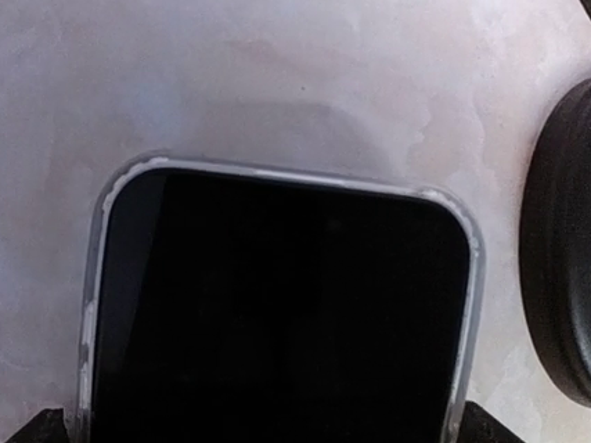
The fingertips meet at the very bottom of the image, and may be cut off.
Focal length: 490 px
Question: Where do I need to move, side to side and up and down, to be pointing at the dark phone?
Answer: right: 0.004 m, up: 0.024 m

